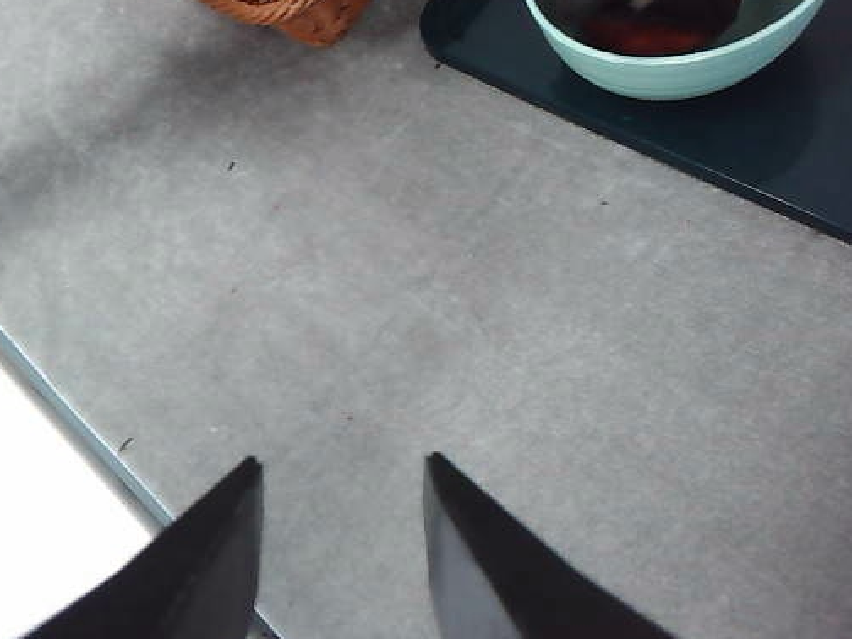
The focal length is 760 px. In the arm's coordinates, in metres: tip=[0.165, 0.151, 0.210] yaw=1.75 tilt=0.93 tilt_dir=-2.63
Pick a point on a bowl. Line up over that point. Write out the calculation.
Bowl: pixel (783, 41)
Spot straight below the gripper: (547, 608)
Offset right in the picture ≈ 0.114 m
Offset up in the picture ≈ 0.182 m
Picture right, in the arm's axes = (cos(yaw), sin(yaw)) = (cos(1.75), sin(1.75)) = (-0.178, 0.984)
Picture up, in the arm's axes = (-sin(yaw), cos(yaw)) = (-0.984, -0.178)
Move = offset right · picture right + offset up · picture up = 0.114 · (-0.178, 0.984) + 0.182 · (-0.984, -0.178) = (-0.199, 0.080) m
Target = tip + move = (0.165, 0.151) + (-0.199, 0.080) = (-0.034, 0.231) m
Distance to move = √((-0.199)² + 0.080²) = 0.214 m
Lined up to begin with (within 0.02 m)? 0.214 ≥ 0.02, so no
